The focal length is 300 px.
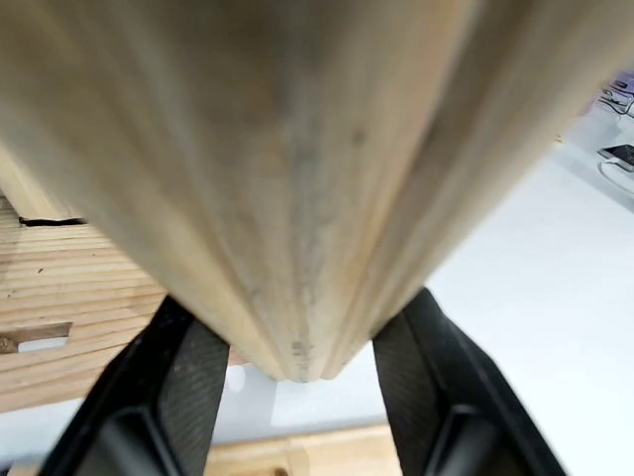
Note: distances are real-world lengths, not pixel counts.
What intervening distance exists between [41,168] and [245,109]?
30 millimetres

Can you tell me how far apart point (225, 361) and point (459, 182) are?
0.233ft

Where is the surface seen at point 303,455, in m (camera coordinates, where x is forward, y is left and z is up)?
(0.142, 0.004, -0.095)

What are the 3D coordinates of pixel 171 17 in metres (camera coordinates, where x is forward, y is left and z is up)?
(0.031, 0.014, 0.024)

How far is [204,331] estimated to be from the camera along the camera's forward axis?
0.228ft

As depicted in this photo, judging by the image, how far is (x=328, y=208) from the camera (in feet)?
0.146

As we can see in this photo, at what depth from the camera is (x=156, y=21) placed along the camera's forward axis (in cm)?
3.1

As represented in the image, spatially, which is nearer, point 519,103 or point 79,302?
point 519,103

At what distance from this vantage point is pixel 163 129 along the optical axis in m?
0.038

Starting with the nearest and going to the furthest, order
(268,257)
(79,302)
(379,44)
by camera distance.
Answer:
(379,44) → (268,257) → (79,302)

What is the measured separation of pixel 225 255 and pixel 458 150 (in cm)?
4.0

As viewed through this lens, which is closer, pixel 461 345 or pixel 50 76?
pixel 50 76

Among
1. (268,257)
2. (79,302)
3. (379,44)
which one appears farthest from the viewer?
(79,302)

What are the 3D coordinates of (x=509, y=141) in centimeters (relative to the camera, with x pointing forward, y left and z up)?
(4.1, -2.7, 1.6)

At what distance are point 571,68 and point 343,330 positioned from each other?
5.9 cm

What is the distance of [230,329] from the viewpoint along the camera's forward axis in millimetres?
71

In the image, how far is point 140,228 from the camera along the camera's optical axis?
0.048m

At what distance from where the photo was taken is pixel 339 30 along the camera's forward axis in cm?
3.1

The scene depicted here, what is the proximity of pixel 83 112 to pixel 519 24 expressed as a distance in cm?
5.1

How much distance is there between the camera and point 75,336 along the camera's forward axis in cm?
15.5

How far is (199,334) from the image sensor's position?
2.66 inches

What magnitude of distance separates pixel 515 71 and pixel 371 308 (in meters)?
0.046

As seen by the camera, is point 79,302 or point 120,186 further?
point 79,302
